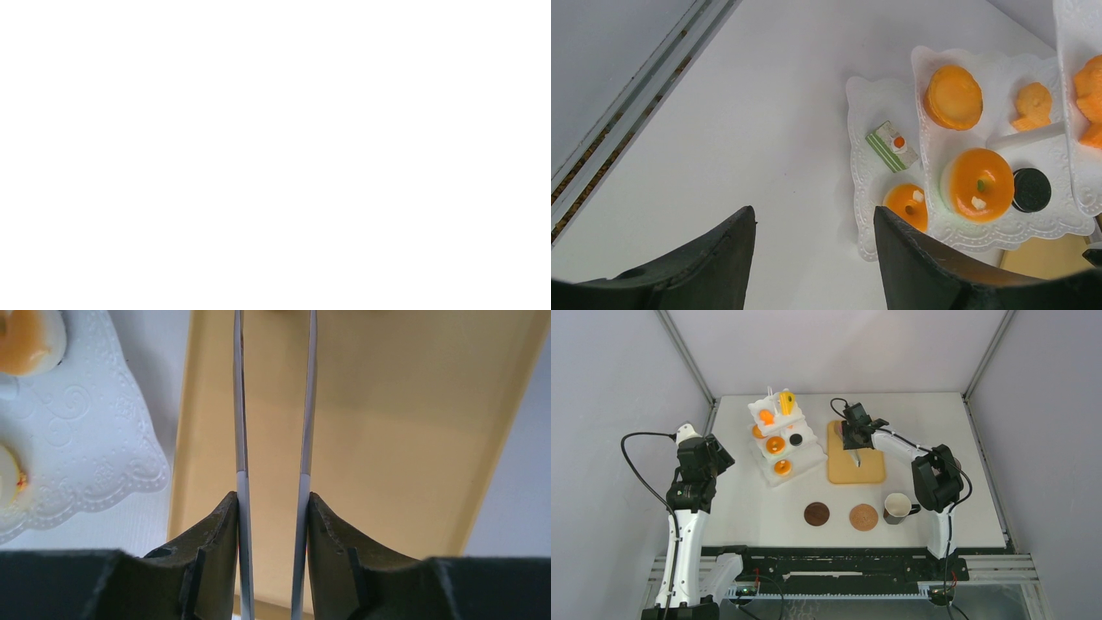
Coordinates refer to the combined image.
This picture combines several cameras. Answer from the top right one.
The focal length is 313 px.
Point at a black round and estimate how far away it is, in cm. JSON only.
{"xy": [1031, 189], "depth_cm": 31.5}
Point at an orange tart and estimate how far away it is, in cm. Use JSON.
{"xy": [976, 184], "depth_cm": 27.8}
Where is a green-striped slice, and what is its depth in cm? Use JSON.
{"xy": [893, 145], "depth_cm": 39.8}
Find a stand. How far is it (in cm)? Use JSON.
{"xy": [872, 109], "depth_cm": 42.6}
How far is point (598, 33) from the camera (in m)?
0.325
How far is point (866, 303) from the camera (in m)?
0.398
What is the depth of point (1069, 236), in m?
0.483
